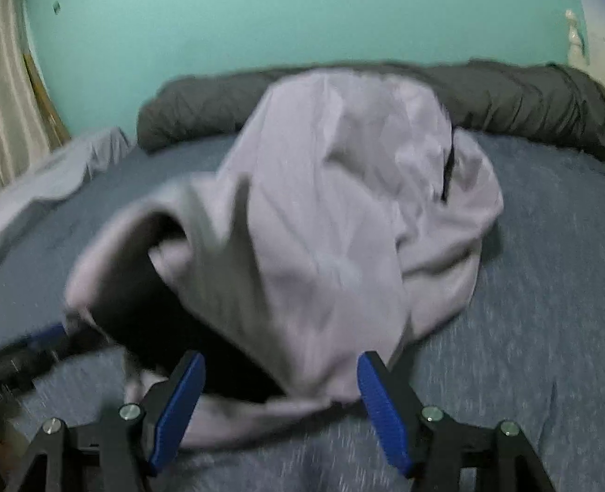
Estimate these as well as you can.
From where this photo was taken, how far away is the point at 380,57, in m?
0.880 m, roughly.
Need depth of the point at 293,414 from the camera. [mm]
The depth is 183 mm.
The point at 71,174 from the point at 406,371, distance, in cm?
Best guess: 139.9 cm.
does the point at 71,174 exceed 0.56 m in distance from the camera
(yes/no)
yes
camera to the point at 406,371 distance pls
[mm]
Depth: 234 mm.
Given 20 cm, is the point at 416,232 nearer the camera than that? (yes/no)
no
